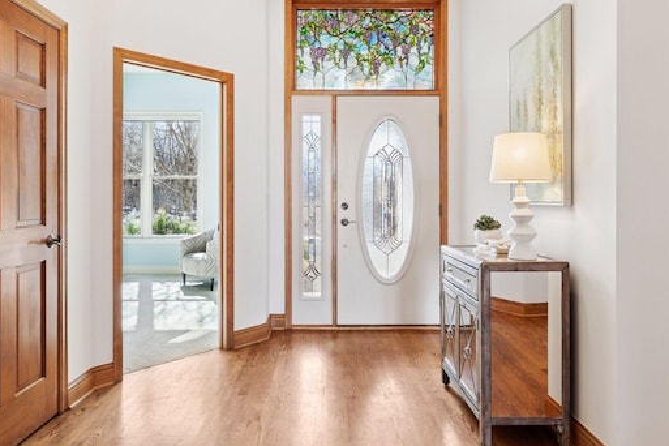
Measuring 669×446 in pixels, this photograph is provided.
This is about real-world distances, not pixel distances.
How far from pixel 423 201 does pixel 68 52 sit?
299 cm

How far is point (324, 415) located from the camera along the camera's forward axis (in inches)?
112

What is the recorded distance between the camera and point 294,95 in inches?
179

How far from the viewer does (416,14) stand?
185 inches

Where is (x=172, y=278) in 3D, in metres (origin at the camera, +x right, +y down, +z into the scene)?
(-2.24, 0.77, 7.13)

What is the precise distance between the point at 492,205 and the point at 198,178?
4.83 m

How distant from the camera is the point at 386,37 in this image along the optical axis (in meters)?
4.69

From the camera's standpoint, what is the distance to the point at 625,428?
2.11m

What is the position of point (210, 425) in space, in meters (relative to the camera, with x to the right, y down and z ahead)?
(-0.64, 1.05, 2.69)

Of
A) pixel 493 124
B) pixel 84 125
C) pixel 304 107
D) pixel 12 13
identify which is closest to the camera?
pixel 12 13

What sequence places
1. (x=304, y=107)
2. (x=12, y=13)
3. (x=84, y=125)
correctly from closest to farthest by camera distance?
(x=12, y=13) → (x=84, y=125) → (x=304, y=107)

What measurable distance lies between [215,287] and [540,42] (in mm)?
4905

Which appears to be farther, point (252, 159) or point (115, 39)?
point (252, 159)

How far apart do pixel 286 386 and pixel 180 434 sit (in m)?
0.82

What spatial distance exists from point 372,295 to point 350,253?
422 mm

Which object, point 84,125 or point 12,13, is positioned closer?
point 12,13

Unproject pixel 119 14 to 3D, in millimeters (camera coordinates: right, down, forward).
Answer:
(-1392, -1345, 3255)

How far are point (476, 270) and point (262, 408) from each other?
1406mm

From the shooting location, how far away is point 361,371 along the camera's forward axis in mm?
3568

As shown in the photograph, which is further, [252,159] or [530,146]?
[252,159]

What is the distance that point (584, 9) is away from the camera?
7.54 feet

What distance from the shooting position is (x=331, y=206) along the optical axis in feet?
15.0

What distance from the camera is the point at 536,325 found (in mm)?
2771
